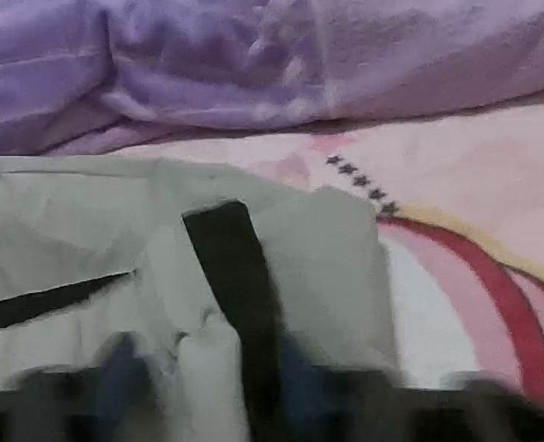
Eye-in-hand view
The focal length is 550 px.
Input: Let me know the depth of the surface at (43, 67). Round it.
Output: It's about 32 cm away.
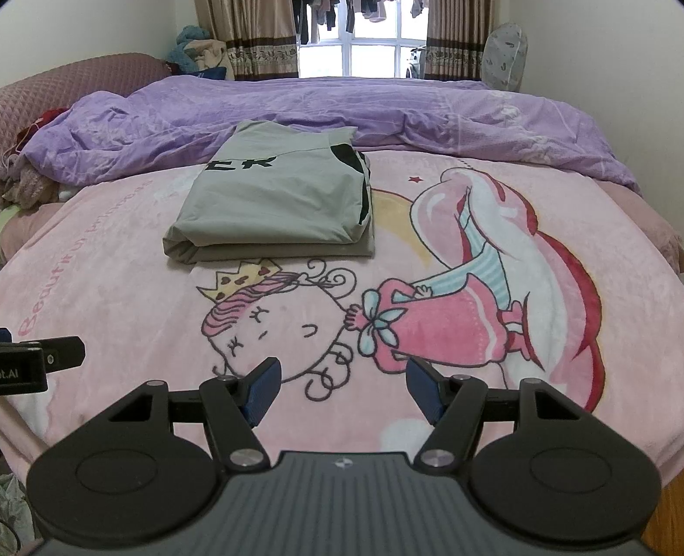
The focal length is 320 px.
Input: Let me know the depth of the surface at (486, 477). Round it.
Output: It's about 5 cm away.
